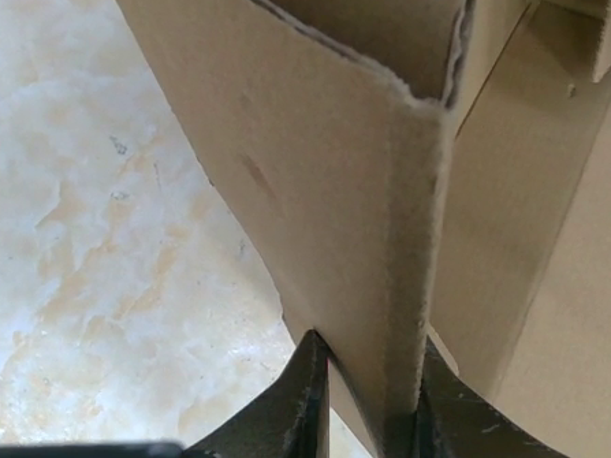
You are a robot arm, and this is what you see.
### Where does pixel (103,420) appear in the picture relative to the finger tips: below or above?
below

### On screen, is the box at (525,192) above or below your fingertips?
above

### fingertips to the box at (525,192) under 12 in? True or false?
true

